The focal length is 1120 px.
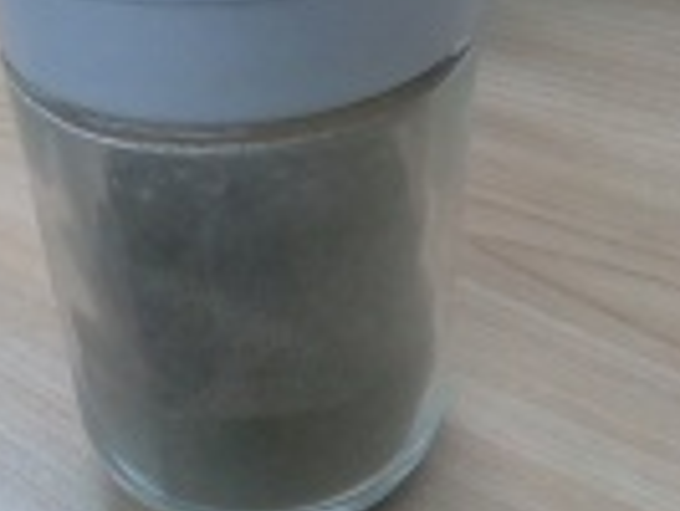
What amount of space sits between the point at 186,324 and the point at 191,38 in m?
0.041

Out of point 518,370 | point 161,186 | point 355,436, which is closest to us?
point 161,186

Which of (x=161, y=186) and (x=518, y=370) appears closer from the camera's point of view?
(x=161, y=186)

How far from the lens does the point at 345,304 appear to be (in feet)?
0.455

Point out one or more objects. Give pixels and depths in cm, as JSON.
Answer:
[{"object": "white-capped grinder", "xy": [242, 89], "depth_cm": 11.2}]

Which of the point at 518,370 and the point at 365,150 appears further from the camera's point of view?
the point at 518,370

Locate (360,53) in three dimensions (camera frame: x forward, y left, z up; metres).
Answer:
(0.114, -0.002, 0.020)

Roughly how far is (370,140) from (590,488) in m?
0.081

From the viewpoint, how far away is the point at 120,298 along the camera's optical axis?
13.6 centimetres

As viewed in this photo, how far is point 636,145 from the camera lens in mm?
249

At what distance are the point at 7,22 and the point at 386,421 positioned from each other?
3.01 inches

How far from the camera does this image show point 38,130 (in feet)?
0.410

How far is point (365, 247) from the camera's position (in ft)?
0.440

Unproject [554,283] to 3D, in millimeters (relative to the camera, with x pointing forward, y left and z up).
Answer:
(215, -39, -5)

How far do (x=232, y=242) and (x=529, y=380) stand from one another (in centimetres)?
8.5

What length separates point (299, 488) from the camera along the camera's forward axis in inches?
6.21

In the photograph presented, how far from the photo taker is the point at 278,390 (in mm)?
144

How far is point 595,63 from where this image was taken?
0.276 m
